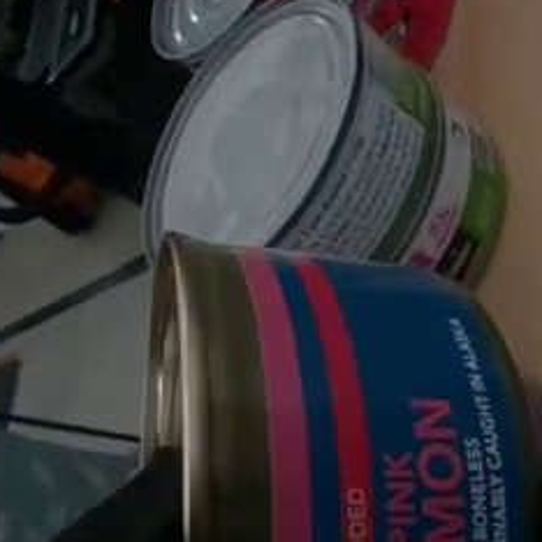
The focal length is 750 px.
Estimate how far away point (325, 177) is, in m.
0.162
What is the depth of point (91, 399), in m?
2.223
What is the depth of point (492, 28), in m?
0.193
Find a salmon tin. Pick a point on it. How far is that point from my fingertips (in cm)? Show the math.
Where the fingertips would meet: pixel (375, 487), depth ≈ 11.0 cm
Salmon tin: pixel (339, 406), depth ≈ 8.6 cm
Forward = object depth − fingertip depth = 8.6 − 11.0 = -2.4 cm
Right of the fingertips ≈ -0.6 cm
Down from the fingertips ≈ -1.3 cm
Total distance = √(forward² + right² + down²) = √((-2.4)² + (-0.6)² + (-1.3)²) = 2.8 cm
